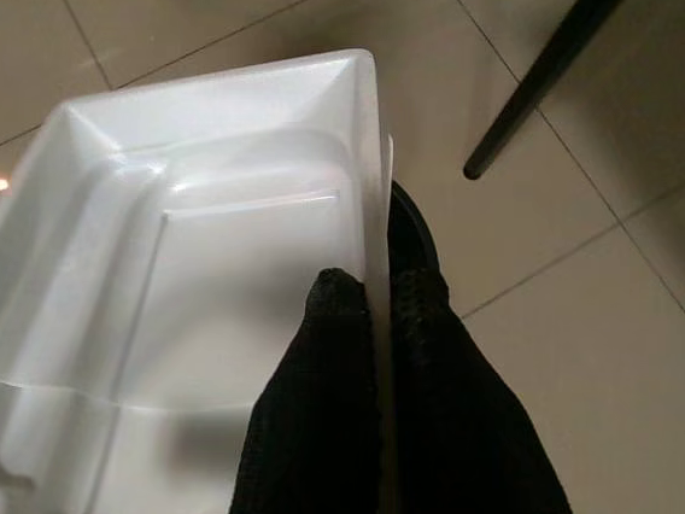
Input: Please identify which of point (175, 483) and point (314, 126) is nearest the camera.
Output: point (175, 483)
Input: How far off is the tray located at (194, 270) from whoever took this picture, in centimetres? Number only.
Output: 15.7
Input: how far away is point (281, 209) from the camera in this shot
Measure in centimetres. Number only.
Output: 16.2
Input: Tell me how far into the scene point (58, 321) sits, measured from the camera. Measure in centimetres. Number only.
Output: 14.7
Input: Give the range difference of point (152, 235) relative to point (209, 367). Measure in centimetres. Number only.
Output: 3.3
Input: How far is it from point (281, 209) over to the tray located at (194, 270), in centimetres? Number only.
Output: 3.4
Input: Measure the straight-line distance from point (152, 235) to point (314, 126). Measure in centimetres. Number only.
Output: 6.7
